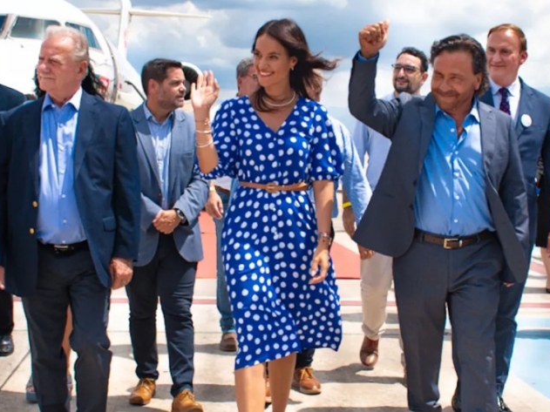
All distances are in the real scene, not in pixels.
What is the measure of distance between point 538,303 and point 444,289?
5.39 meters

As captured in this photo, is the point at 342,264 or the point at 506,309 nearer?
the point at 506,309

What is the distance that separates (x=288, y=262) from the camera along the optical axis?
160 inches

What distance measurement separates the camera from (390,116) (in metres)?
3.88

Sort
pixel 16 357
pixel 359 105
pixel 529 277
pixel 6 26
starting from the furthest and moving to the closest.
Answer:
pixel 6 26
pixel 529 277
pixel 16 357
pixel 359 105

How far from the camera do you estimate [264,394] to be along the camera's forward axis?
392 cm

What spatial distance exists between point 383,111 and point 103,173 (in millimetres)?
1330

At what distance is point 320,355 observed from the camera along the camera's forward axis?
6.24 metres

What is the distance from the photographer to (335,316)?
419 centimetres

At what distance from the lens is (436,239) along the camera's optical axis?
3.83m

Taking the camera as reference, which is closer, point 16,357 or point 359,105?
point 359,105

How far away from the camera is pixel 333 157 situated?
14.0 ft

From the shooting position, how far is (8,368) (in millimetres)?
5756

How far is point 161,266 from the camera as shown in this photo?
5.14m

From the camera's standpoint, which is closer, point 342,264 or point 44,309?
point 44,309

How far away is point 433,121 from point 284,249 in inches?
36.7

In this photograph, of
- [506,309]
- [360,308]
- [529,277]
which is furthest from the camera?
[529,277]

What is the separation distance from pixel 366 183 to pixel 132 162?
71.1 inches

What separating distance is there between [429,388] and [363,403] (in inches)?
47.7

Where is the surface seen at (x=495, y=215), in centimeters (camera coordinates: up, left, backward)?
(-4, -101, -381)

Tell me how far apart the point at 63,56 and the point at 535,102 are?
260cm

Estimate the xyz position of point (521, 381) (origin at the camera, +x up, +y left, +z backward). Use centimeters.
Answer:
(-119, -167, -565)

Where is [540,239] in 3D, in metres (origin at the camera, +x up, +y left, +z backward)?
(-0.20, -1.57, -4.92)
